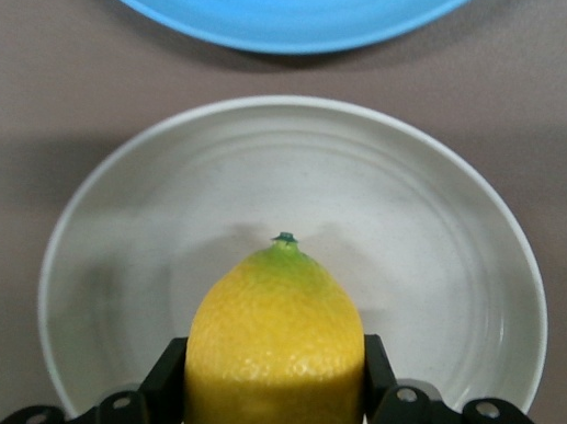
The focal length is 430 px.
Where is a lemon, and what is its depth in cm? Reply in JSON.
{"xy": [275, 346], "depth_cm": 11.7}
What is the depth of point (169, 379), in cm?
12.7
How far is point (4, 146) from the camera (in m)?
0.175
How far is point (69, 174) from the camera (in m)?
0.177
